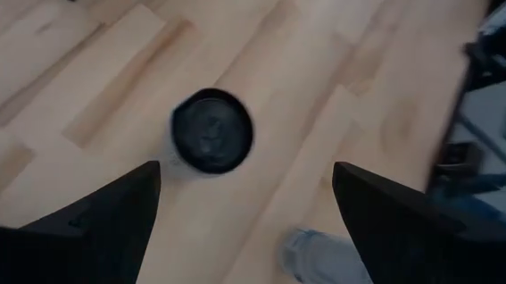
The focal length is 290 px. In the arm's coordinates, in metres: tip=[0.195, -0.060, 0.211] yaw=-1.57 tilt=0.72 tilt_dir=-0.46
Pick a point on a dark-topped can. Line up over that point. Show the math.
Dark-topped can: pixel (211, 130)
Going straight down, the gripper lands at: (161, 198)
Error right in the picture ≈ 0.004 m
Error up in the picture ≈ 0.036 m
Picture right, in the arm's axes = (cos(yaw), sin(yaw)) = (cos(-1.57), sin(-1.57)) = (0.001, -1.000)
Picture up, in the arm's axes = (-sin(yaw), cos(yaw)) = (1.000, 0.001)
Move = error right × picture right + error up × picture up = 0.004 × (0.001, -1.000) + 0.036 × (1.000, 0.001) = (0.036, -0.004) m
Goal = tip + move = (0.195, -0.060) + (0.036, -0.004) = (0.231, -0.064) m
Distance to move = √(0.036² + (-0.004)²) = 0.036 m
Already lined up (within 0.02 m)? 0.036 ≥ 0.02, so no
